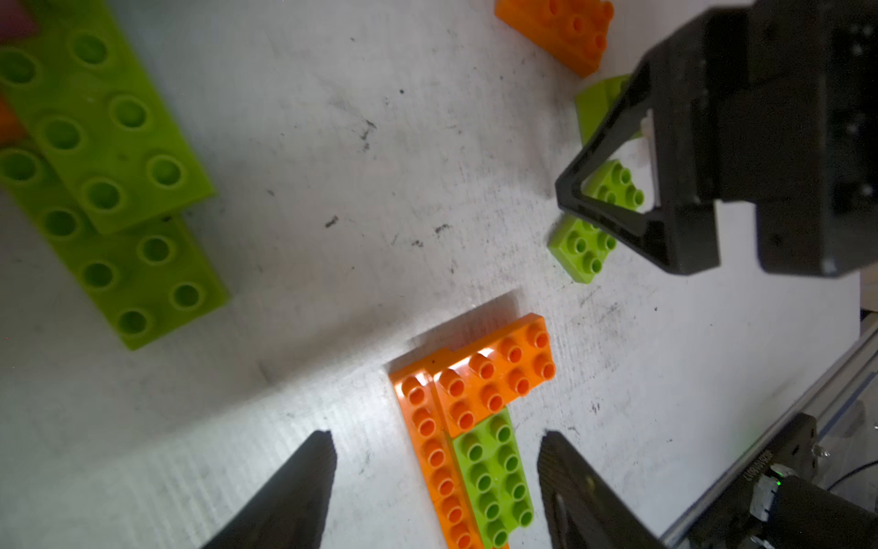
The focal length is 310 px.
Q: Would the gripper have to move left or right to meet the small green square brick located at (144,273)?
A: Left, as far as I can tell.
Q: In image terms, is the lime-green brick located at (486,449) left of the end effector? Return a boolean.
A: false
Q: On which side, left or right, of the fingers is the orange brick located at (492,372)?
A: It's right for the orange brick located at (492,372).
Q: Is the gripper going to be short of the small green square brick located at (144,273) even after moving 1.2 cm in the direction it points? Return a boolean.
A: true
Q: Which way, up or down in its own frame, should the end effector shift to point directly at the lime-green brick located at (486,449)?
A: In the tool frame, the vertical direction toward the lime-green brick located at (486,449) is down.
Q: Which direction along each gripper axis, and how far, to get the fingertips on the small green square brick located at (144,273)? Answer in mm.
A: It's 93 mm to the left, 44 mm up and 25 mm forward in the gripper's frame.
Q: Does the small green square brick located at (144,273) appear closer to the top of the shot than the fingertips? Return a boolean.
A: True.
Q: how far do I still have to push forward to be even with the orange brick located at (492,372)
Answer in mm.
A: Estimated 42 mm.
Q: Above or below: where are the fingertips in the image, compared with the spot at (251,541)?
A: In the image, the fingertips are above the spot at (251,541).
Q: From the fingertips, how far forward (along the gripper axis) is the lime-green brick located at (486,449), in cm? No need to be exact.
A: That'd be 3 cm.
